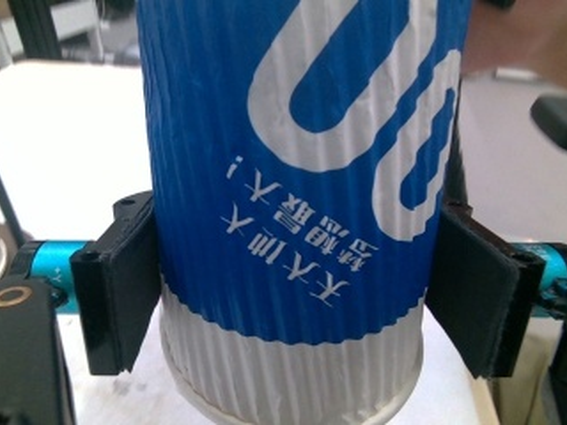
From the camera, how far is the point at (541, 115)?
Around 0.360 m.
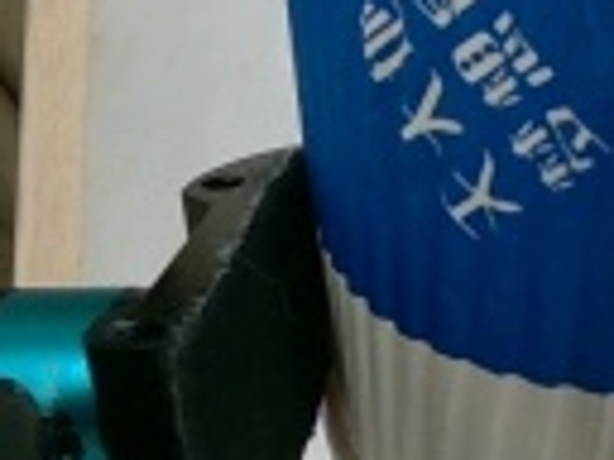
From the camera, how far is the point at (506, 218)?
Around 0.065 m.
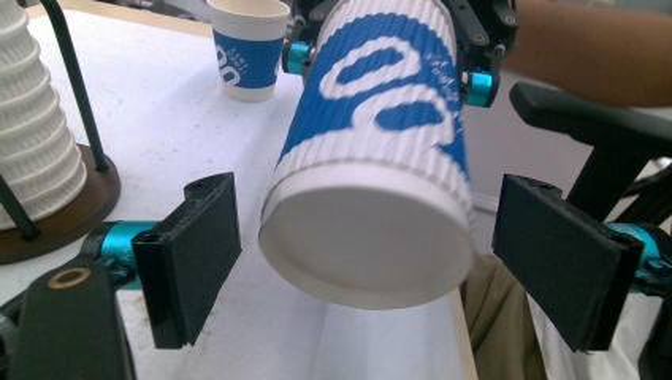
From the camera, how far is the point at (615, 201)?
Around 0.427 m.
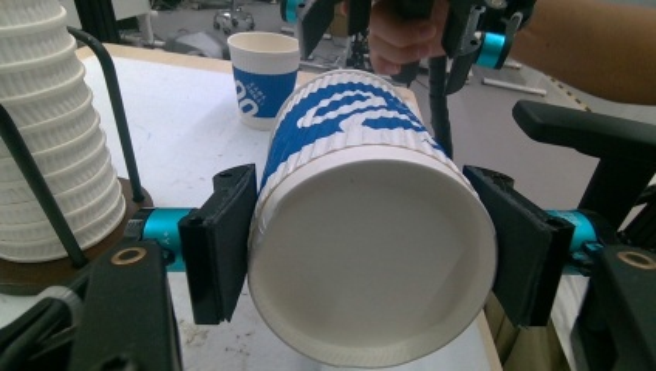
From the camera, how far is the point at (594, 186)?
Around 0.416 m.
